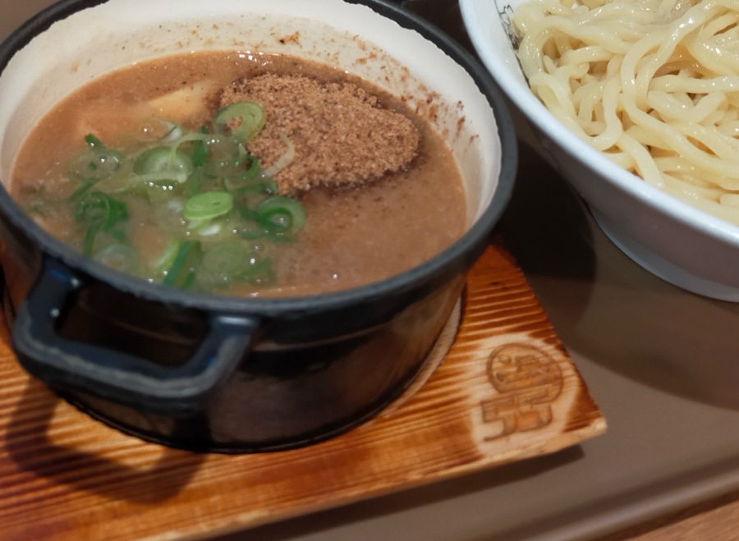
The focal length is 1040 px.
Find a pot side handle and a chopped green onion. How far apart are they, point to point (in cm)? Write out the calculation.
Pot side handle: at (116, 364), depth: about 22.7 cm
Chopped green onion: at (99, 217), depth: about 28.4 cm
Difference in the image plane: about 3.9 cm
Depth difference = 28.4 - 22.7 = 5.7 cm
Total distance = sqrt(difference in the image plane^2 + depth difference^2) = sqrt(3.9^2 + 5.7^2) = 6.9 cm
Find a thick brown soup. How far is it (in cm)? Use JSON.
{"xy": [152, 216], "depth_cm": 29.0}
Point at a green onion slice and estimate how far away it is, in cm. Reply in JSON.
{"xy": [163, 164], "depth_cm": 30.1}
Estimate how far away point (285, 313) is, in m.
0.23
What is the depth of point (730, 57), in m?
0.35
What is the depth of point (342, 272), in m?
0.29
